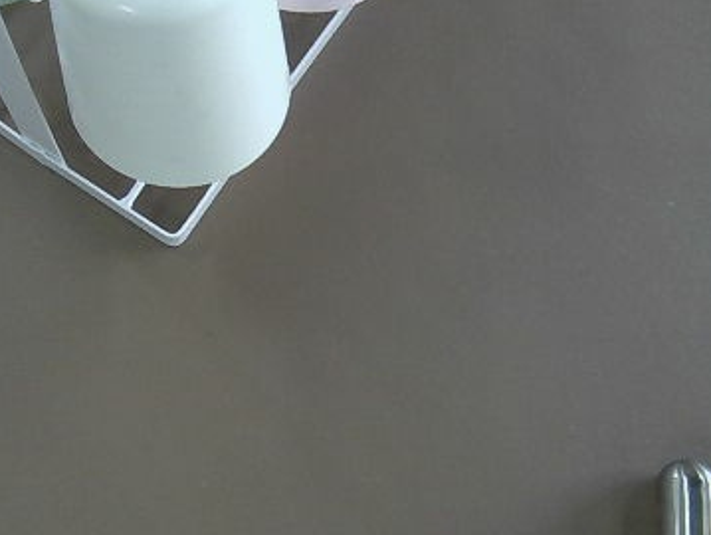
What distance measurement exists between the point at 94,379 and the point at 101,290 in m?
0.037

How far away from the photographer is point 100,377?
367 mm

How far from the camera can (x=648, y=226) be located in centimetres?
42.0

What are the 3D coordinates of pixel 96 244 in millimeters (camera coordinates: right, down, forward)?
(-108, -10, 380)

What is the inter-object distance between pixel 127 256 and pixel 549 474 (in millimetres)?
198

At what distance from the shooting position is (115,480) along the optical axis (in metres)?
0.358

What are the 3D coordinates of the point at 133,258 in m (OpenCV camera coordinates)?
(-0.093, -0.004, 0.381)

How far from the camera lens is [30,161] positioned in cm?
38.4

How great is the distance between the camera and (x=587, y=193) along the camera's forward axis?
41.9cm

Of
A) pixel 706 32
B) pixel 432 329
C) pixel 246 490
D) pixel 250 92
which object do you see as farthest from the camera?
pixel 706 32

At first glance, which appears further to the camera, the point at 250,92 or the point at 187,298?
the point at 187,298

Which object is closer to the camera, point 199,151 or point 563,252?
point 199,151

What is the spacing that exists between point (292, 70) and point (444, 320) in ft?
0.422

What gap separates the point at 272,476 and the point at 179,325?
73 millimetres

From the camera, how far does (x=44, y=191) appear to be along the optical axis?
382 mm

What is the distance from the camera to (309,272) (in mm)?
391

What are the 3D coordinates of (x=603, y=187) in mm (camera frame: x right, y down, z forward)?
(110, -35, 421)

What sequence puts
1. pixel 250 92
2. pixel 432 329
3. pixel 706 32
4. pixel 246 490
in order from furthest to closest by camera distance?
pixel 706 32 → pixel 432 329 → pixel 246 490 → pixel 250 92

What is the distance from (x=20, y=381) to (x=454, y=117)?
0.218 meters

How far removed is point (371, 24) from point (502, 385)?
0.561 feet

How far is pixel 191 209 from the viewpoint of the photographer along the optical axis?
0.389 m

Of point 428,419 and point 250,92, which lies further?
point 428,419

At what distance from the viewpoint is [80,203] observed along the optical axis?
15.09 inches
